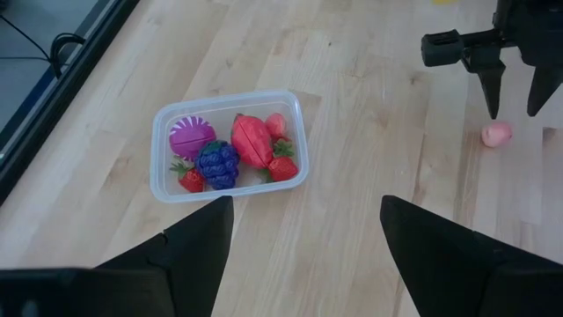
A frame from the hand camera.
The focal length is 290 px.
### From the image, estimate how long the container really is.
The overall length of the container works out to 0.173 meters.

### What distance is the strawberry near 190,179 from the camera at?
The strawberry near 190,179 appears at a camera distance of 0.328 meters.

